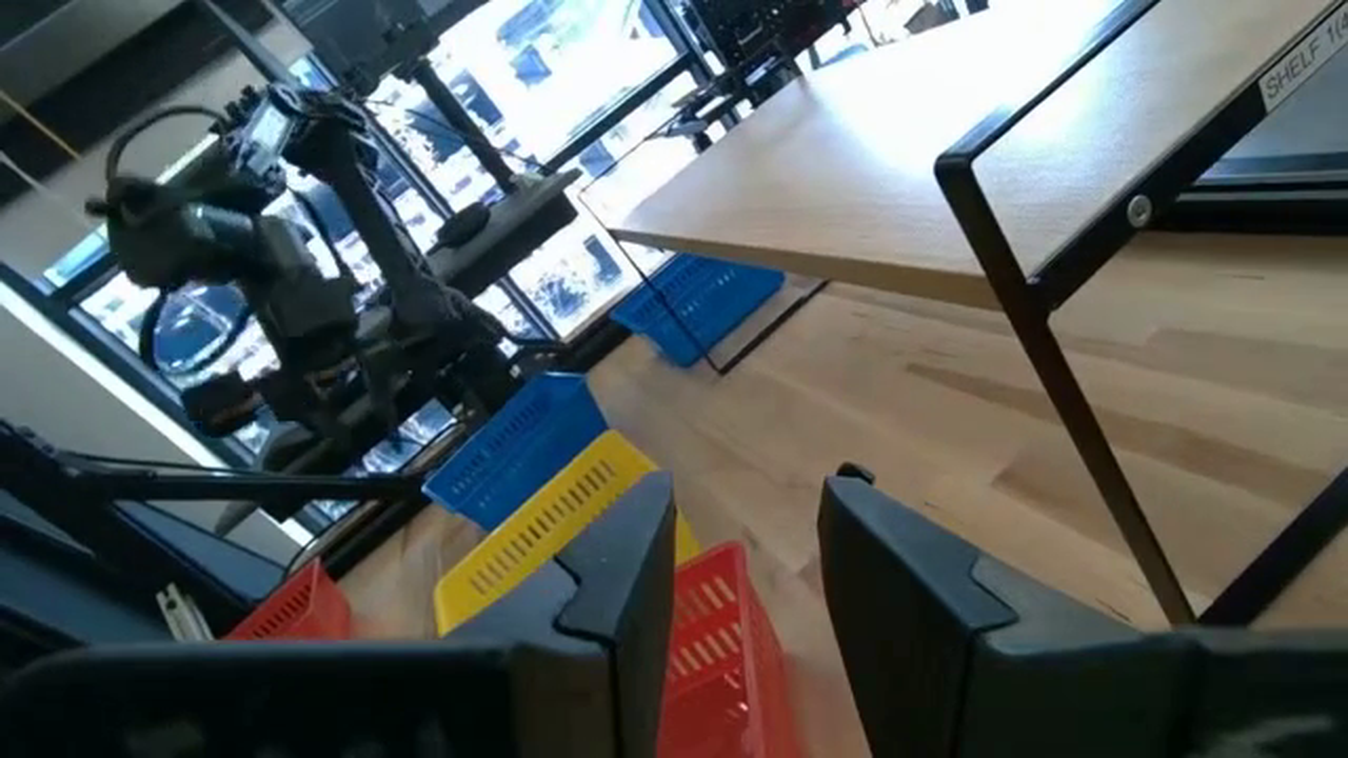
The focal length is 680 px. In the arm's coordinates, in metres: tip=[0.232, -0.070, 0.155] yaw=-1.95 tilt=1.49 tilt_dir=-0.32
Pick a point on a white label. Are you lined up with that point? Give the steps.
White label: at (1302, 68)
Spot straight below the gripper: below the image
Gap right in the image ≈ 0.149 m
Gap up in the image ≈ 0.092 m
Image right, in the arm's axes = (cos(yaw), sin(yaw)) = (cos(-1.95), sin(-1.95)) = (-0.370, -0.929)
Image up, in the arm's axes = (-sin(yaw), cos(yaw)) = (0.929, -0.370)
Move = gap right × image right + gap up × image up = 0.149 × (-0.370, -0.929) + 0.092 × (0.929, -0.370) = (0.030, -0.172) m
New position = tip + move = (0.232, -0.070) + (0.030, -0.172) = (0.262, -0.242) m
Distance to move = √(0.030² + (-0.172)²) = 0.175 m
Lined up (within 0.02 m)? 0.175 ≥ 0.02, so no
